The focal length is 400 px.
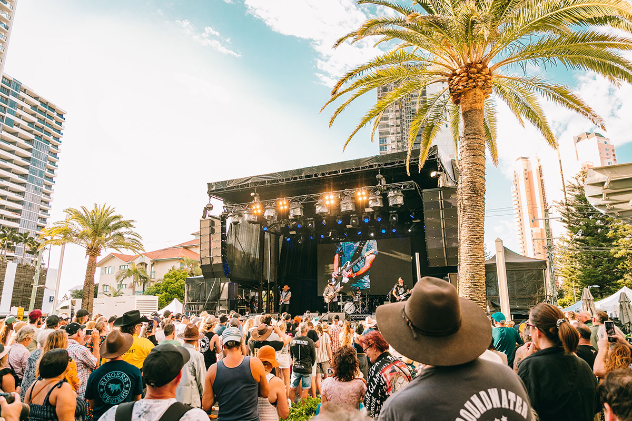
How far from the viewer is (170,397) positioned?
2094mm

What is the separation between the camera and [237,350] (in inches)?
141

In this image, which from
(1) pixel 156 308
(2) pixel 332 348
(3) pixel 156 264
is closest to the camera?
(2) pixel 332 348

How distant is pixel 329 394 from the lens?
142 inches

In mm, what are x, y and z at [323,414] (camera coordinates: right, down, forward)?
(22, 577, 1119)

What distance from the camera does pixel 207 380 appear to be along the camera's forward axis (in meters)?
3.50

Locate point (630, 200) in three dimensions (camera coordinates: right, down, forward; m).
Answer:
(3.70, -0.12, 4.66)

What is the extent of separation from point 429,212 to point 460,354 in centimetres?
1461

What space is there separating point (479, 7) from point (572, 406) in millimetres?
7499

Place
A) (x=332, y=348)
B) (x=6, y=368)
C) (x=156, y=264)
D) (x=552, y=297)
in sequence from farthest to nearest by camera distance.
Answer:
(x=156, y=264) > (x=552, y=297) > (x=332, y=348) > (x=6, y=368)

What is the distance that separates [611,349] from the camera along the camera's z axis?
3.12 m

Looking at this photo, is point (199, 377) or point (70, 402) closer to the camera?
point (70, 402)

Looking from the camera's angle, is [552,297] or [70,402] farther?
[552,297]

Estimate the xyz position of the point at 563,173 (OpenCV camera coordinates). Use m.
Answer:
(39.27, -5.88, 62.72)

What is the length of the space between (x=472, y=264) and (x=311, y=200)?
11860mm

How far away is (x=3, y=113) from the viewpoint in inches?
3071

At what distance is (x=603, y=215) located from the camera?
104 ft

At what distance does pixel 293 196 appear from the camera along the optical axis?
769 inches

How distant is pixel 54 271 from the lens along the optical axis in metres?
32.5

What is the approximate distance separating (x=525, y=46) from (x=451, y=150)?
150 feet

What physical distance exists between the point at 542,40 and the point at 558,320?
695cm

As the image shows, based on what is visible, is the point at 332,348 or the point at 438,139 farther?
the point at 438,139

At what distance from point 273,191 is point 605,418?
733 inches
